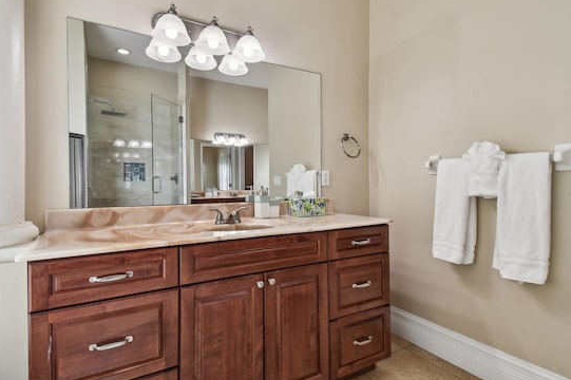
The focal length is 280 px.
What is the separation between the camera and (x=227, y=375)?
114cm

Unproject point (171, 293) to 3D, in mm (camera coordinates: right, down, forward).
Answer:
(-429, 390, 1017)

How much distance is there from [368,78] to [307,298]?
6.16ft

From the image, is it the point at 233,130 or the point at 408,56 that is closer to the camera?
the point at 233,130

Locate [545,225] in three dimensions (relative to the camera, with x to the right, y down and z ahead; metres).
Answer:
(1.23, 0.17, 1.42)

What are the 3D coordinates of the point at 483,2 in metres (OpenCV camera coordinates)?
(1.13, -1.08, 1.72)

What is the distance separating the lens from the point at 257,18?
6.10 feet

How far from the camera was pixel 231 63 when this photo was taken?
172 cm

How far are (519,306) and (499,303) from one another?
9 cm

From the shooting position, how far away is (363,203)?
2377 millimetres

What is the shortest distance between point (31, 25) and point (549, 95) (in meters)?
2.49

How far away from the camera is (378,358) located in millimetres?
1626

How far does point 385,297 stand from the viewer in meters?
1.67

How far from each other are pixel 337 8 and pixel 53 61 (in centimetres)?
194

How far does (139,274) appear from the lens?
96cm

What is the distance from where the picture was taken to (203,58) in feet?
5.35

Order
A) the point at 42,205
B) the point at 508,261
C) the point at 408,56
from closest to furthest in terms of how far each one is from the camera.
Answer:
the point at 42,205 < the point at 508,261 < the point at 408,56

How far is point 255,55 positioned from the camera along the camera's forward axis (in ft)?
5.70

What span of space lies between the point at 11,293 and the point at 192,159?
39.9 inches

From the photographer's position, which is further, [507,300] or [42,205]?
[507,300]

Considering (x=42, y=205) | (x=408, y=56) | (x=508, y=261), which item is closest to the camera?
(x=42, y=205)

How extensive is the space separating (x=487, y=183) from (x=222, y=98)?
5.20 ft

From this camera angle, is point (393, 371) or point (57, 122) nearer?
point (57, 122)
